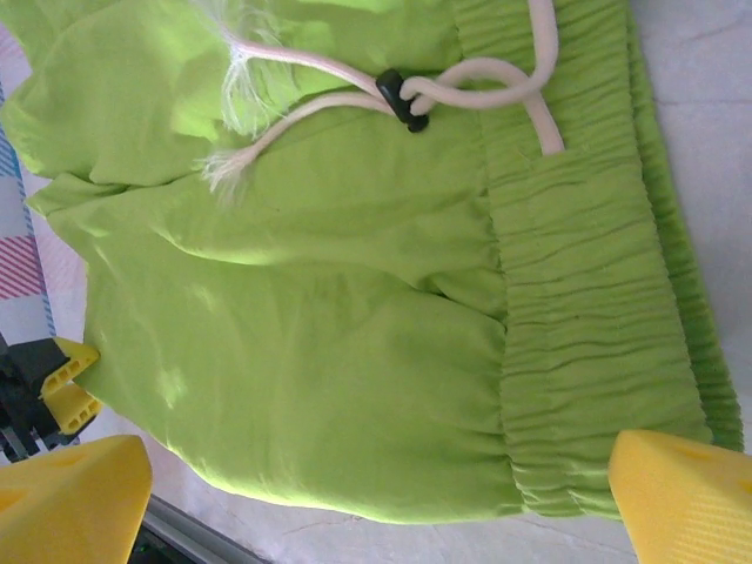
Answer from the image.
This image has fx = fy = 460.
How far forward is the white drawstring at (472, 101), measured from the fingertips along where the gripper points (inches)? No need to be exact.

Approximately 3 inches.

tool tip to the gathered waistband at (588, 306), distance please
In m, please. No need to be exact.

The gap is 0.08 metres.

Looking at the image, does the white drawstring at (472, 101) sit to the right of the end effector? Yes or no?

yes

